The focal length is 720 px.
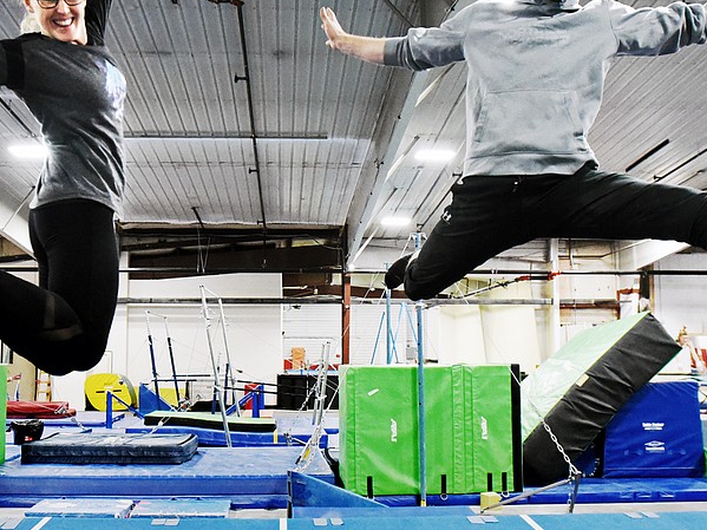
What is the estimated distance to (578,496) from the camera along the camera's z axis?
5294mm

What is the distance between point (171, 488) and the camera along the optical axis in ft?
17.0

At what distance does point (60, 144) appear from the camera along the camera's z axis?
1.76 m

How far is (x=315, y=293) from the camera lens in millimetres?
16296

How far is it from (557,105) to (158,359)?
14.2 meters

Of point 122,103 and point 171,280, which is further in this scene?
point 171,280

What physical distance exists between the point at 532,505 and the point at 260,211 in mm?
9144

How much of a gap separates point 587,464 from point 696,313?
13028 millimetres

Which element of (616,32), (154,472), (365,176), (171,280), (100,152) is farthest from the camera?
(171,280)

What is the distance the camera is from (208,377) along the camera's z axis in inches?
481

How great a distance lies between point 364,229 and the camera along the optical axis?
1159 cm

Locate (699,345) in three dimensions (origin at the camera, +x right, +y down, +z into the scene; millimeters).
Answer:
(7782, 1807, 16811)

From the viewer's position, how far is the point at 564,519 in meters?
4.03

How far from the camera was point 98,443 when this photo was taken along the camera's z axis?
569 cm

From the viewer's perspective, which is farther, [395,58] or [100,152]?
[395,58]

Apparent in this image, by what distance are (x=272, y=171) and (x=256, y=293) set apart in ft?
18.2

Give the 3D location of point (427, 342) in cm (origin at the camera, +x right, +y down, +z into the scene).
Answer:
(164, 174, 1633)

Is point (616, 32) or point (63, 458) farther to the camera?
point (63, 458)

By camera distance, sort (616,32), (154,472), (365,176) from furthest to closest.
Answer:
(365,176)
(154,472)
(616,32)

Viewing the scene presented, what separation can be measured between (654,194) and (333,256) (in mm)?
14169

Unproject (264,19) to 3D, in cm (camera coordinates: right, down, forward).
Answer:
(-79, -217, 632)

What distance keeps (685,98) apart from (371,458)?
590 centimetres

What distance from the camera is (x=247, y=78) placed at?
668 centimetres
